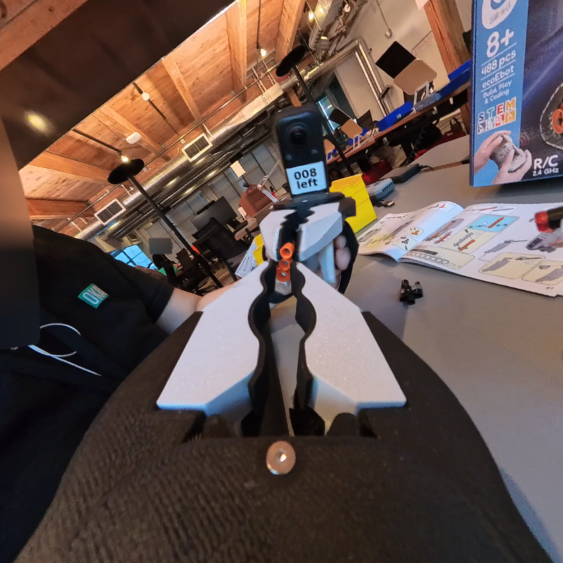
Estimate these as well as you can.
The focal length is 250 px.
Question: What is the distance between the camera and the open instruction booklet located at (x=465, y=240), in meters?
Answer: about 0.290 meters

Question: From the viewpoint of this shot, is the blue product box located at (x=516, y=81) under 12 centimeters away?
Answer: no

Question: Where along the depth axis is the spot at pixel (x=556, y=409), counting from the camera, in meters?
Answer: about 0.132 meters

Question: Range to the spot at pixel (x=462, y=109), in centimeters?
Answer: about 284.3 centimeters

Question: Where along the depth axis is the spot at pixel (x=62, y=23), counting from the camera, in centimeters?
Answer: about 228.0 centimeters

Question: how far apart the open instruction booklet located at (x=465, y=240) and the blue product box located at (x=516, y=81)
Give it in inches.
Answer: about 6.9 inches

